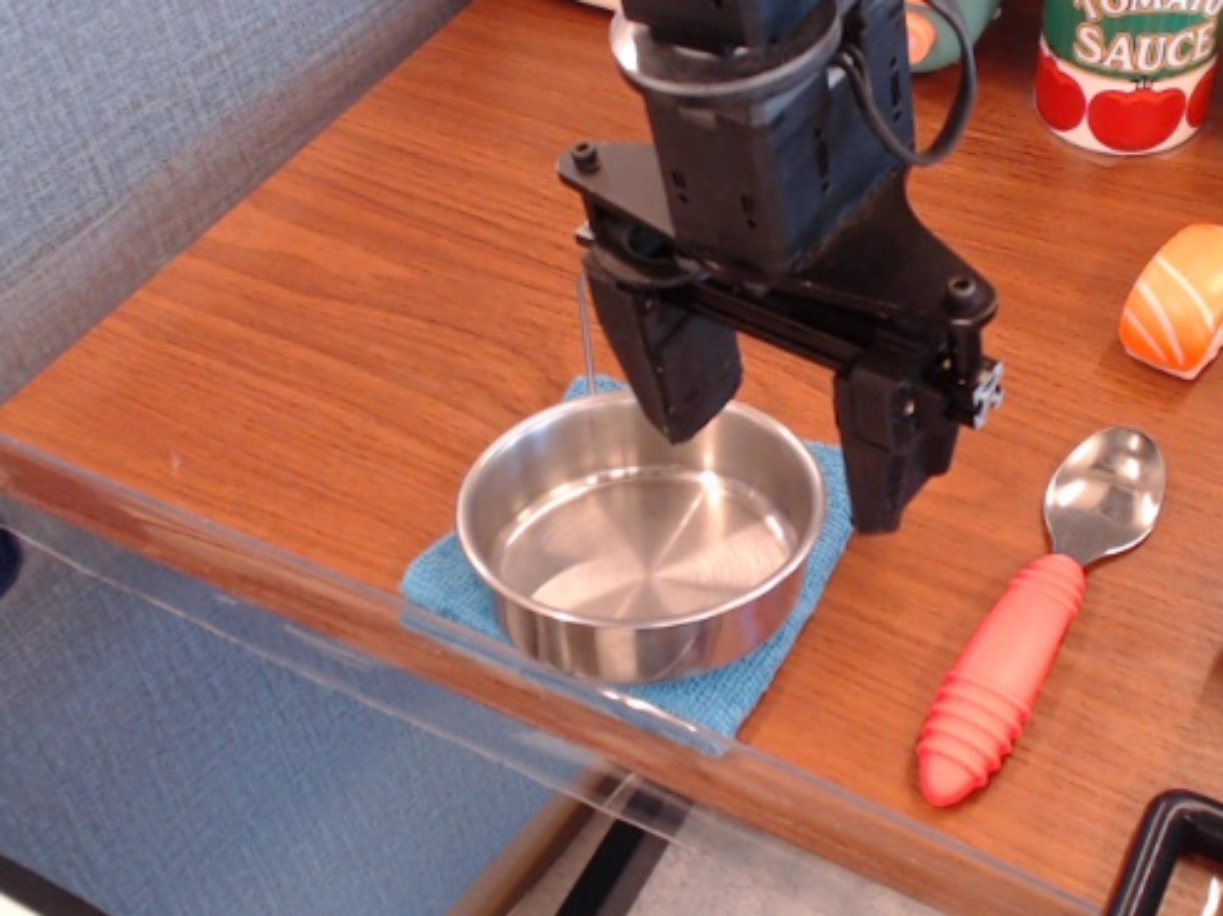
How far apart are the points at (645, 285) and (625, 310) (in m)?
0.007
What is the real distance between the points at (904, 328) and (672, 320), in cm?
6.4
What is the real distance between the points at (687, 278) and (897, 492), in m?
0.06
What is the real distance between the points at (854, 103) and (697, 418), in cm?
9.6
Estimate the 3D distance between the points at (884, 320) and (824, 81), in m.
0.05
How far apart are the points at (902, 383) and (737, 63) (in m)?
0.07
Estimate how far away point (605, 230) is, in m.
0.33
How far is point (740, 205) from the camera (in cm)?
27.5
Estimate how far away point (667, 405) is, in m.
0.34
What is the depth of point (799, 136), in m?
0.27
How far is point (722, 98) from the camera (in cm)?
25.1
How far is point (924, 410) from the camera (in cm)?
29.0
